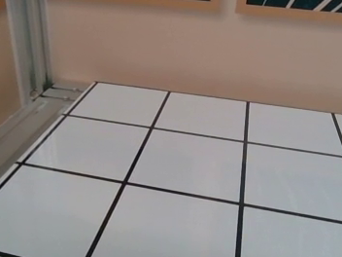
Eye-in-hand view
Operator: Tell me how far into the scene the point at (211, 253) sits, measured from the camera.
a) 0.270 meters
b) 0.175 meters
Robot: a) 0.270 meters
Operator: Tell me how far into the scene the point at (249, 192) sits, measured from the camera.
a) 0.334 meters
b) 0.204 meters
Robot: a) 0.334 meters
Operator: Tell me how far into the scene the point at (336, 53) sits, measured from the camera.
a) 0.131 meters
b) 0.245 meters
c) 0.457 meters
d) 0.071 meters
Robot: c) 0.457 meters
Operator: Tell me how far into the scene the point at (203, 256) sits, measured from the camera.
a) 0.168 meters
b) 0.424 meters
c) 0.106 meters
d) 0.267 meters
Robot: d) 0.267 meters
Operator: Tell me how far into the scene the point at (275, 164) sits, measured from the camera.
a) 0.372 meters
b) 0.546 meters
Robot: a) 0.372 meters
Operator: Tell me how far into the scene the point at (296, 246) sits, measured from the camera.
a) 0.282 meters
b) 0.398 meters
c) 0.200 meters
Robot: a) 0.282 meters
